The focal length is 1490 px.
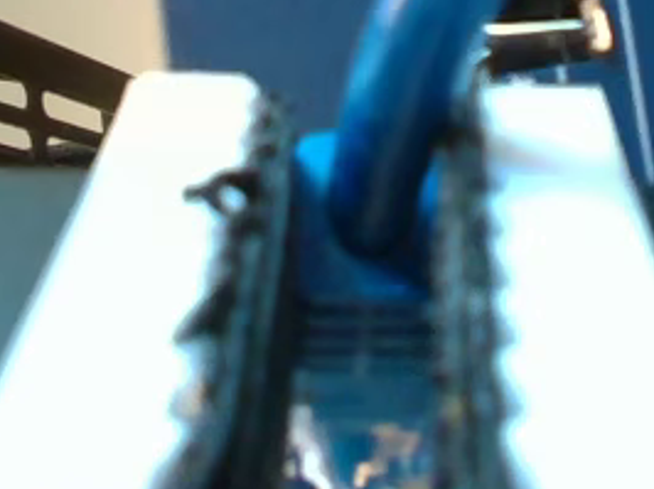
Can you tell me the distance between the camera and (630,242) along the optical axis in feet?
0.271

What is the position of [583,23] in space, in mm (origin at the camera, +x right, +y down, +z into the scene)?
(20, -17, 113)

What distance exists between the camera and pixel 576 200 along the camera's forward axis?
86 millimetres

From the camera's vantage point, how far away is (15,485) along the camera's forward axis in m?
0.066

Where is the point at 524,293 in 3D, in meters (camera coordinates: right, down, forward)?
(0.010, 0.003, 0.078)

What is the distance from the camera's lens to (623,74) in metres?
0.113

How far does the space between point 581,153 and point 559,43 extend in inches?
0.96

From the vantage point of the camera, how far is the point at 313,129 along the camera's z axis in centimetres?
11.9

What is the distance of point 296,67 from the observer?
12.0 centimetres

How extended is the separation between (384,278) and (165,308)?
28 mm

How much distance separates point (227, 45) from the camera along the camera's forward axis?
0.121m

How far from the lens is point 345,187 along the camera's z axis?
99 mm

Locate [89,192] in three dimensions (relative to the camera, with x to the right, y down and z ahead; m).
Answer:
(-0.014, -0.003, 0.089)

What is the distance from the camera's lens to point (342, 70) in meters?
0.119
